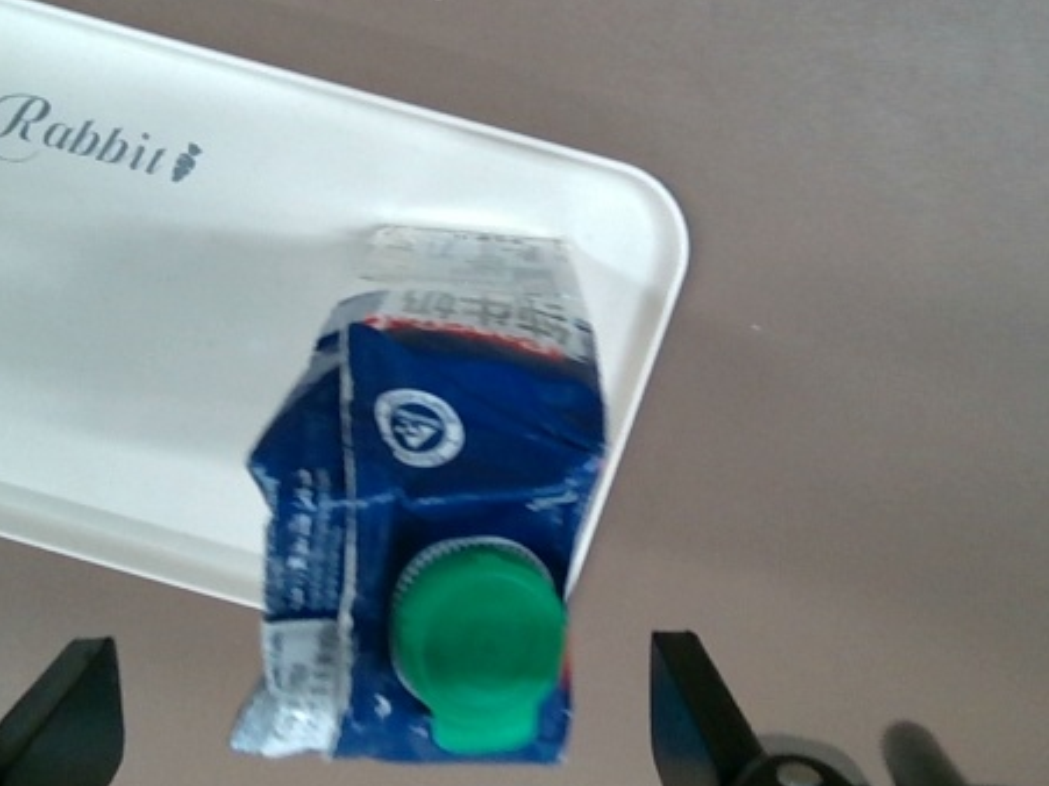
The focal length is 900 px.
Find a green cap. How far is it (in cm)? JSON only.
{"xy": [482, 638], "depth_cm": 15.7}
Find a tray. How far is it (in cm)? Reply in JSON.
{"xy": [68, 363], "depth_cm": 36.9}
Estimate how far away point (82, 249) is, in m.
0.355
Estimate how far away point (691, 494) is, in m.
0.371
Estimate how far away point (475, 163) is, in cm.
33.6
